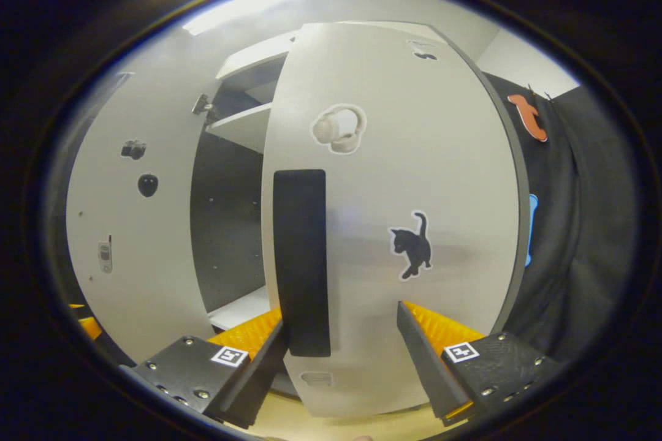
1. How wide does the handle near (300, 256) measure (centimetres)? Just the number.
3.1
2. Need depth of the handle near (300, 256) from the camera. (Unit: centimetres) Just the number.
11.3
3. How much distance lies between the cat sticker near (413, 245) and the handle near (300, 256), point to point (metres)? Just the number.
0.087
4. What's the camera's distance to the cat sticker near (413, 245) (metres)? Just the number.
0.146
